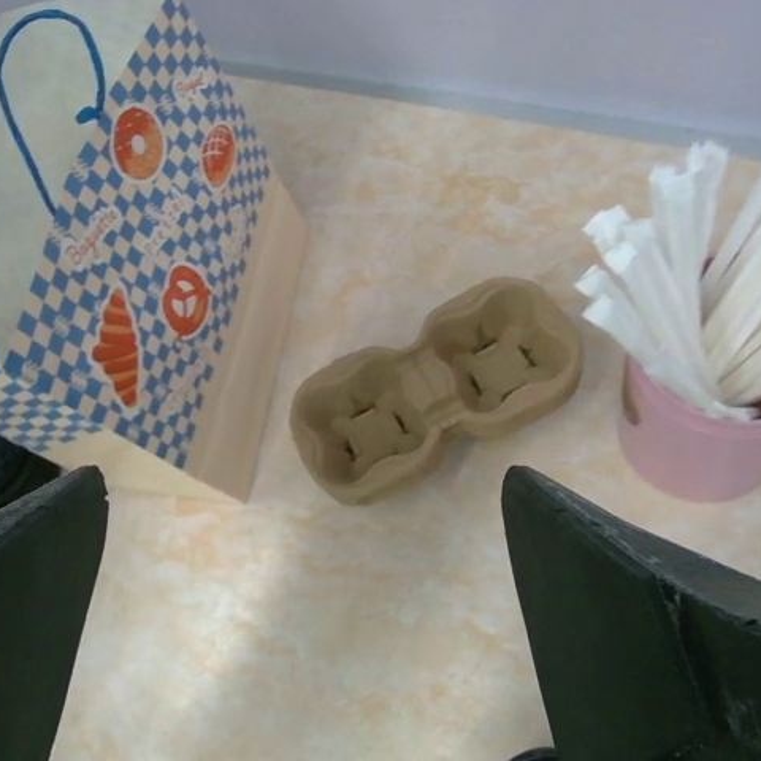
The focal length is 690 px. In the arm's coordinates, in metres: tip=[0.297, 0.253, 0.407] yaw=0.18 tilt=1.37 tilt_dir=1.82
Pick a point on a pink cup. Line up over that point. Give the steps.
Pink cup: at (706, 458)
Where the gripper would land: (487, 665)
Gap right in the image ~ 0.148 m
Gap up in the image ~ 0.098 m
Image right, in the arm's axes = (cos(yaw), sin(yaw)) = (cos(0.18), sin(0.18)) = (0.984, 0.179)
Image up, in the arm's axes = (-sin(yaw), cos(yaw)) = (-0.179, 0.984)
Move = gap right * image right + gap up * image up = 0.148 * (0.984, 0.179) + 0.098 * (-0.179, 0.984) = (0.128, 0.123) m
Target = tip + move = (0.297, 0.253) + (0.128, 0.123) = (0.425, 0.376) m
Distance to move = sqrt(0.128**2 + 0.123**2) = 0.178 m
Lined up before the move (within 0.02 m)? 0.178 >= 0.02, so no
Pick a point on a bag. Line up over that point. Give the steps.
Bag: at (95, 244)
Where the gripper would land: (487, 665)
Gap right in the image ~ -0.185 m
Gap up in the image ~ 0.220 m
Image right, in the arm's axes = (cos(yaw), sin(yaw)) = (cos(0.18), sin(0.18)) = (0.984, 0.179)
Image up, in the arm's axes = (-sin(yaw), cos(yaw)) = (-0.179, 0.984)
Move = gap right * image right + gap up * image up = -0.185 * (0.984, 0.179) + 0.220 * (-0.179, 0.984) = (-0.221, 0.183) m
Target = tip + move = (0.297, 0.253) + (-0.221, 0.183) = (0.076, 0.436) m
Distance to move = sqrt((-0.221)**2 + 0.183**2) = 0.287 m
Lined up before the move (within 0.02 m)? 0.287 >= 0.02, so no
